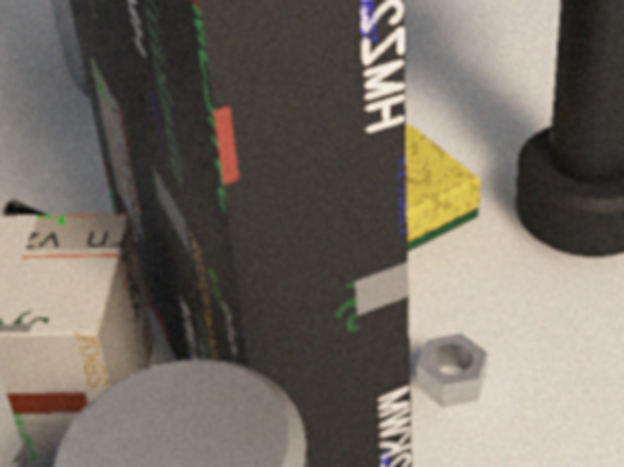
With the box at pixel (237, 11) set to zero depth, the spot at pixel (115, 127) sits at 179 mm.
The camera sees the spot at pixel (127, 303) at a depth of 470 mm.
From the lens, the nut at pixel (451, 383) is about 471 mm away.
The segment joining the box at pixel (237, 11) and the nut at pixel (451, 383) has a length of 227 mm.
distance from the spot at pixel (127, 303) to the spot at pixel (559, 136) is roughly 201 mm
In this photo, of the spot at pixel (559, 136) and the spot at pixel (288, 453), the more distant one is the spot at pixel (559, 136).
The segment joining the spot at pixel (430, 235) and the spot at pixel (115, 127) has a length of 162 mm.
